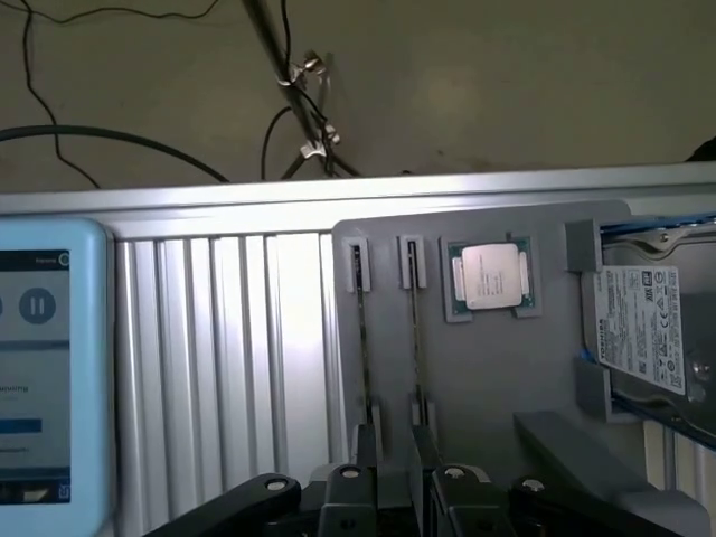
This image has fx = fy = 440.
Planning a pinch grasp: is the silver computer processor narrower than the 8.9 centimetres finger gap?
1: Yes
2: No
1
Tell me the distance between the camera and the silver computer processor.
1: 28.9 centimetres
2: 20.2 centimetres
1
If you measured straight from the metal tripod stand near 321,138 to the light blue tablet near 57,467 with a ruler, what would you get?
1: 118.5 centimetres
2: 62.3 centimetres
2
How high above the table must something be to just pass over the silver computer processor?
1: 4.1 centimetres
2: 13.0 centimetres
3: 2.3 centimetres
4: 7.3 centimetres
3
